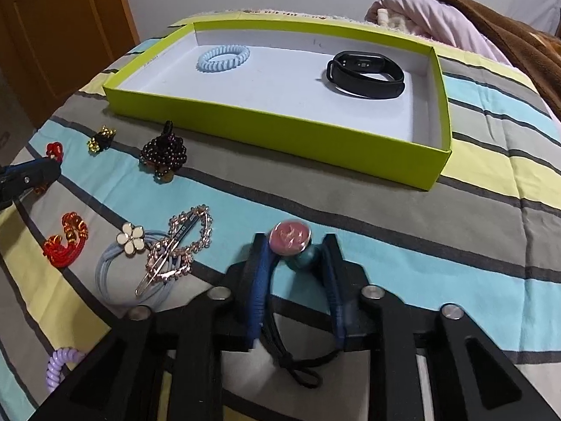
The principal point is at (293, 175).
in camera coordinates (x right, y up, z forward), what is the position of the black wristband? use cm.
(4.2, 8.4, 19.5)
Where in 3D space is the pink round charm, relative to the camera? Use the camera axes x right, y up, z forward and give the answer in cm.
(-0.1, -2.7, 11.7)
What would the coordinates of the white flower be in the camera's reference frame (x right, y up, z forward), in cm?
(-8.6, -3.3, 12.0)
